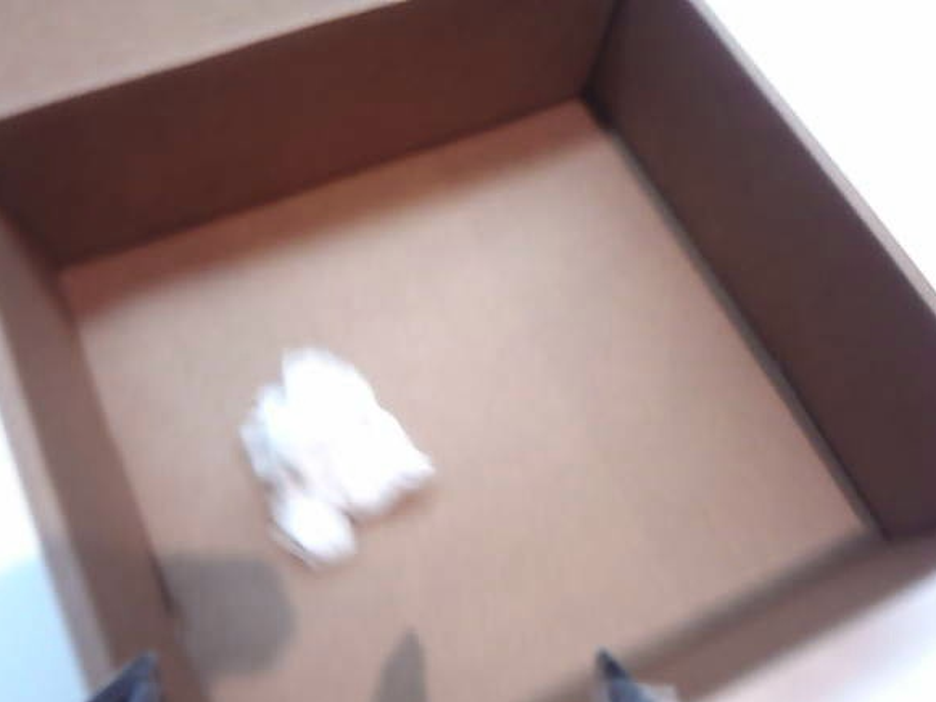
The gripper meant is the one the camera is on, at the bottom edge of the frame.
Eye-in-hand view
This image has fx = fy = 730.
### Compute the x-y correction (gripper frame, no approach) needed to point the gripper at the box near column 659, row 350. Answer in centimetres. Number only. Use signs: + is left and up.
(-7.6, -2.3)

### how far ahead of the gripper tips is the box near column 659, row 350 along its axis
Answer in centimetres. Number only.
14.6

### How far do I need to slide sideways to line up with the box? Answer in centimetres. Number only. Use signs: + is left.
-7.6

